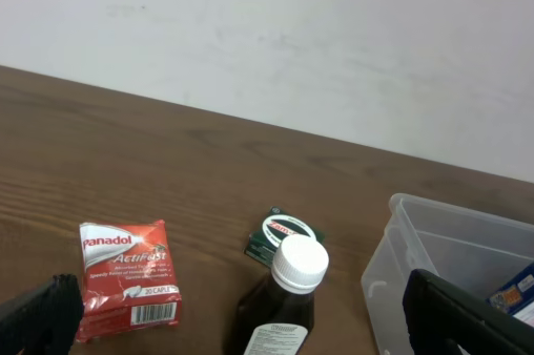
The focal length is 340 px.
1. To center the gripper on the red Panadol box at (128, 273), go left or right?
Pretty sure it's left.
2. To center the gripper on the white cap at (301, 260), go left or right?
Pretty sure it's right.
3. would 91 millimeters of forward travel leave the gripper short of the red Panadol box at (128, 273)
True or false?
true
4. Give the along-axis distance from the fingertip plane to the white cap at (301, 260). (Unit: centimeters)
Something like 8.0 centimeters.
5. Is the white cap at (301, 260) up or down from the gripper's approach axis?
In the end effector's frame, pointing straight at the white cap at (301, 260) requires the gripper to move down.
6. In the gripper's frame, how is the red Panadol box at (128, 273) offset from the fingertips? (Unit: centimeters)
Move 7.7 centimeters left, 10.4 centimeters down and 11.7 centimeters forward.
